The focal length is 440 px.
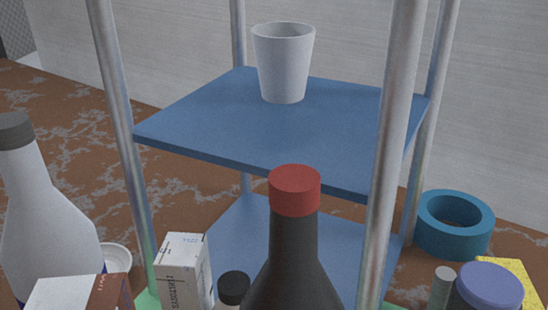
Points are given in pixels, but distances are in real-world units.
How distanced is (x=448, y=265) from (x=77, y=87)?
3.362 feet

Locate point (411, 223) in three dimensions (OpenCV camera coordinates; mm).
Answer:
(192, 95, 612)

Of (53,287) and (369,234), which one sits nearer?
(53,287)

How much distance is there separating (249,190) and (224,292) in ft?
1.183

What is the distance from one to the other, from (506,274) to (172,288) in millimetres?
324

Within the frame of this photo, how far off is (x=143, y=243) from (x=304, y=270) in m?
0.305

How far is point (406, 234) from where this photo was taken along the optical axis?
2.044 ft

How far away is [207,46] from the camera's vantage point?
1056 mm

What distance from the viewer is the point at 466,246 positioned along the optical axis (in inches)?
23.32

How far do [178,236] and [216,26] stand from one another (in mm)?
716

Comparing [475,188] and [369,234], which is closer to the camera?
[369,234]

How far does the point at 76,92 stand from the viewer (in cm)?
115.5

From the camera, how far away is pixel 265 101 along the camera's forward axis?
0.515 m

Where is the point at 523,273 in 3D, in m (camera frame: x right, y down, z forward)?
(0.308, 0.147, 0.541)

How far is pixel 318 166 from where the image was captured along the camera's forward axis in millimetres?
390

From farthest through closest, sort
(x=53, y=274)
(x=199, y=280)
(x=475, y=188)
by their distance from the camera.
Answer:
(x=475, y=188) > (x=199, y=280) > (x=53, y=274)

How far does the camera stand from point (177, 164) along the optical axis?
2.749 ft

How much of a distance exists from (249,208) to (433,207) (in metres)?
0.285

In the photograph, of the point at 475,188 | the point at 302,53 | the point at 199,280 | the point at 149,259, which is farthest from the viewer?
the point at 475,188

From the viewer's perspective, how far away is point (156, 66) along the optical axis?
1.196m

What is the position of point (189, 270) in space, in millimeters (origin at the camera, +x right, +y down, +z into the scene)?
(-72, 98, 371)

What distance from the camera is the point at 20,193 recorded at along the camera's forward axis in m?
0.330
